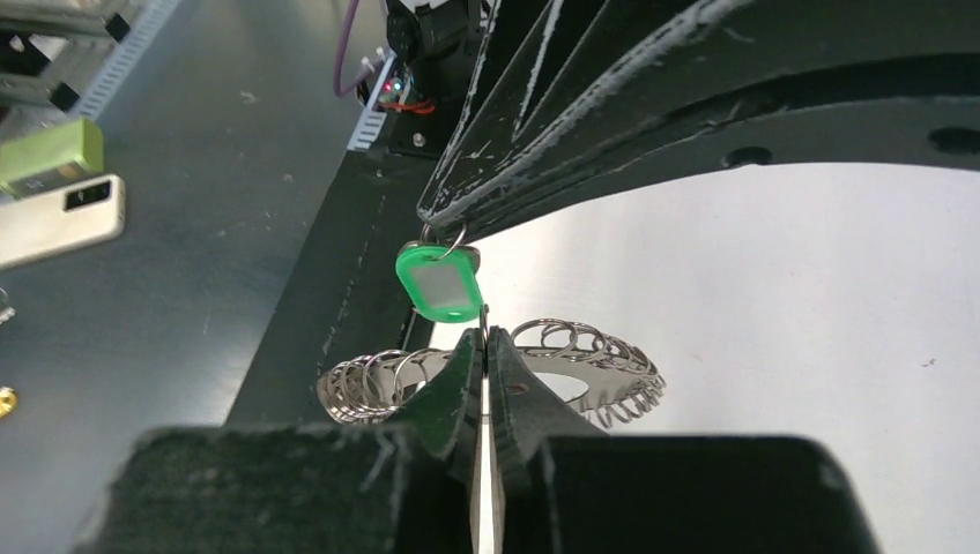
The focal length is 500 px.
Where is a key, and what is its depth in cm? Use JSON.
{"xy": [439, 283], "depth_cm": 14.9}
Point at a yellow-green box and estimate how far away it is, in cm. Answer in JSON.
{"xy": [46, 156], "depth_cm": 54.8}
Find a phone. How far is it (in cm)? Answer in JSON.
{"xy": [59, 221], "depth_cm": 52.9}
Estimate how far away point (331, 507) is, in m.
0.030
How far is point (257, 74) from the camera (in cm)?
61.3
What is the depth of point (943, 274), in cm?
43.1
